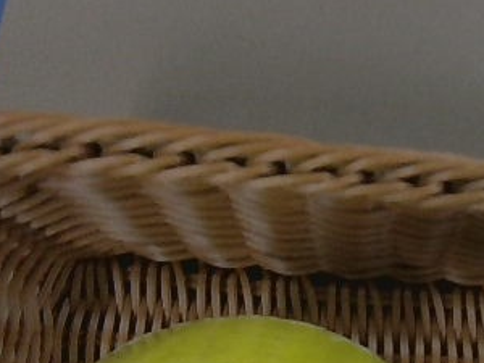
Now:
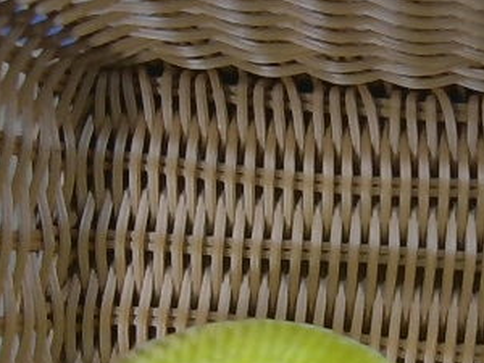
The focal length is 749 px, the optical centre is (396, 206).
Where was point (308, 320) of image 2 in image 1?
out of view
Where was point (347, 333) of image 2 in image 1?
out of view
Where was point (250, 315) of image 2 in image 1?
out of view
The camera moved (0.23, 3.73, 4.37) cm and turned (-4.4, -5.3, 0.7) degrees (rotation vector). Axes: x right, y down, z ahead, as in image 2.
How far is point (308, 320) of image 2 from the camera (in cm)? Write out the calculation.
Same point in image 1: out of view, so can't triangulate
Estimated depth ~ 21.0 cm
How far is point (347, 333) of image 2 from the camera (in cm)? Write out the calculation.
Same point in image 1: out of view, so can't triangulate
Estimated depth ~ 20.7 cm
